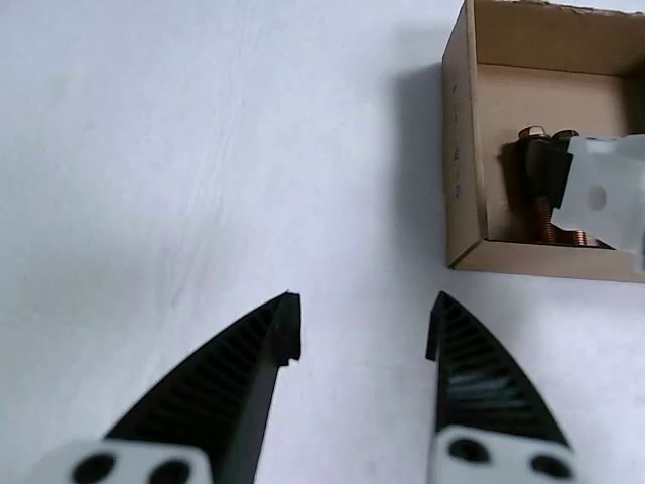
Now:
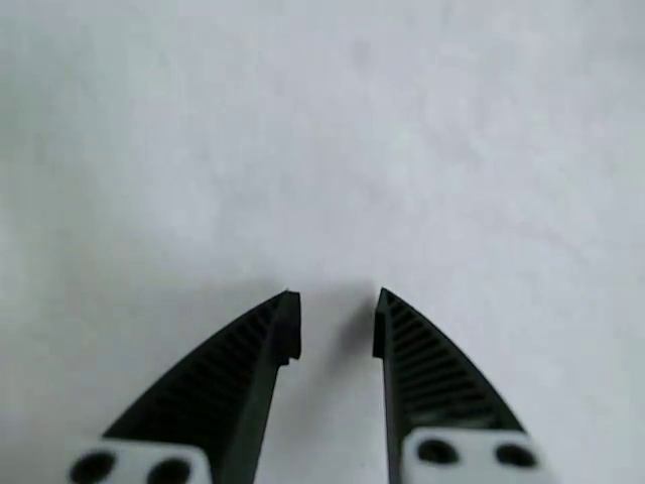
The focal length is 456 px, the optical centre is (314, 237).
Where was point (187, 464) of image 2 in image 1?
on the gripper
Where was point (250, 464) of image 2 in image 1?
on the gripper
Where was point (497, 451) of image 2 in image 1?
on the gripper
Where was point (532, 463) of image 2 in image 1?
on the gripper
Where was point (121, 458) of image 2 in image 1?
on the gripper
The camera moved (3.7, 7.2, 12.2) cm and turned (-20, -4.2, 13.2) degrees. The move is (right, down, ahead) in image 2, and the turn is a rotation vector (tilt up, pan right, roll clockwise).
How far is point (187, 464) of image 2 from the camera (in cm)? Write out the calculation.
Match in image 1: it moves with the camera, so can't triangulate
Depth ≈ 7.5 cm
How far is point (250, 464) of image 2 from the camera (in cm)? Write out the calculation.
Match in image 1: it moves with the camera, so can't triangulate
Depth ≈ 9.7 cm
